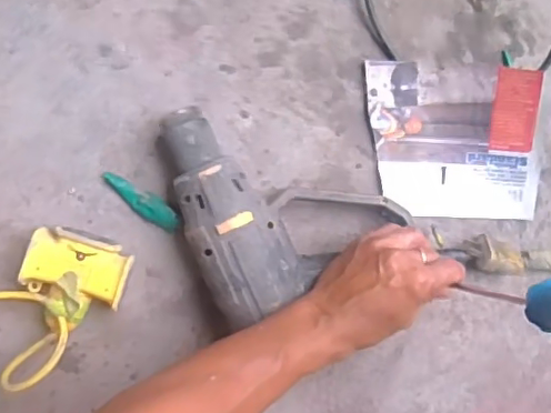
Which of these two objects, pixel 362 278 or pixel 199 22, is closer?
pixel 362 278

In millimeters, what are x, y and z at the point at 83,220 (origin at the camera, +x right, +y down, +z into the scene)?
(-167, 12, 545)

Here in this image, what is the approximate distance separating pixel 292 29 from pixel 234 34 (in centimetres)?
5.3

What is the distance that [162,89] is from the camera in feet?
1.805

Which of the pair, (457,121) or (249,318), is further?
(457,121)

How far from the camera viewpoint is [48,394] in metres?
0.543

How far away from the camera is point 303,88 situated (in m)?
0.566

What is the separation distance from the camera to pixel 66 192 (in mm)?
545

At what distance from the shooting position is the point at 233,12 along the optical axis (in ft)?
1.836

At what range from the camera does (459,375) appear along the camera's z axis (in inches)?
23.01

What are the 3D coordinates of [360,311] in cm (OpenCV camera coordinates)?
(6.5, 8.0, 46.7)

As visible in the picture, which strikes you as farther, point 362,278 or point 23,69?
point 23,69

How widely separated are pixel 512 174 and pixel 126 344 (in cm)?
38.9

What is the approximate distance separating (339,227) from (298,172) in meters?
0.063

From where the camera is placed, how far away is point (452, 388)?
583 mm

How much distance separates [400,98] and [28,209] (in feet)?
1.140

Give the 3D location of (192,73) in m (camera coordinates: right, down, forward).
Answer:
(-0.073, -0.118, 0.554)

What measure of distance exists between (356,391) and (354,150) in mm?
225

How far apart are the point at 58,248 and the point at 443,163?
13.90 inches

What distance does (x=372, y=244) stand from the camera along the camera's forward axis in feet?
1.597

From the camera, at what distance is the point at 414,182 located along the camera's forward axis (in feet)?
1.932
